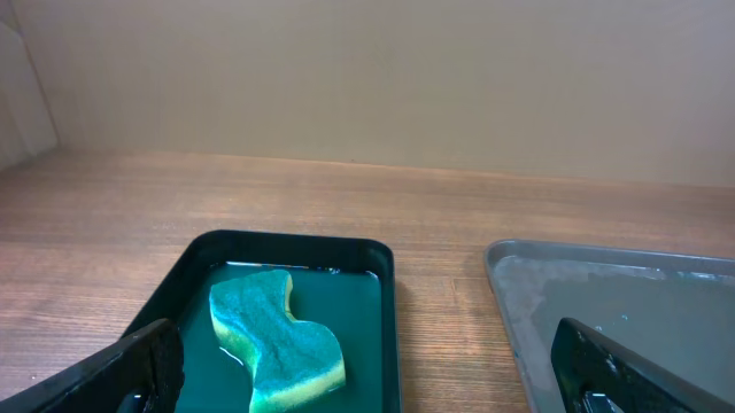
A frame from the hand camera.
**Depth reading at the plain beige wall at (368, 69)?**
Approx. 54 centimetres.

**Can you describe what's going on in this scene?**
A blue-green and yellow sponge lies in a wet, dark tray on a brown wood-grain surface, with a gray tray holding some liquid off to the right. Two dark gripper fingers reach in from the bottom corners, and a plain beige wall stands behind.

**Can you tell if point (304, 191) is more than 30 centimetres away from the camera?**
Yes.

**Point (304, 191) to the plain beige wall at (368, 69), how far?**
Approx. 20 centimetres.

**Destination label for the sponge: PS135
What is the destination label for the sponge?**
It's PS135.

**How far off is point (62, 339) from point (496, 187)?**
Approx. 53 centimetres.

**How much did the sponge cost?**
The photo doesn't show its price, so I can't tell.

